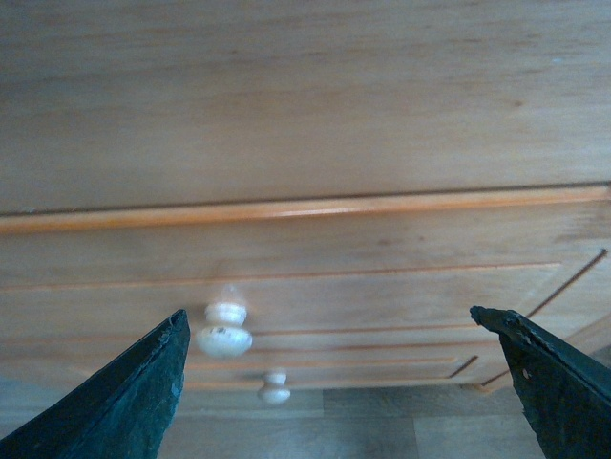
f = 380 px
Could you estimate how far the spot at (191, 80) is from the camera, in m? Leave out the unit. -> 0.073
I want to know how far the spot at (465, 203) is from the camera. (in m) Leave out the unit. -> 0.104
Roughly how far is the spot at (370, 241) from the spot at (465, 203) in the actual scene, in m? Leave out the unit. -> 0.030
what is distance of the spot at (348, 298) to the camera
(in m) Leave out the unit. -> 0.159
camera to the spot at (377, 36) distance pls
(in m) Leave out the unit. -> 0.066
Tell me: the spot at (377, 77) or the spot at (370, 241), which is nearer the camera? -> spot at (377, 77)
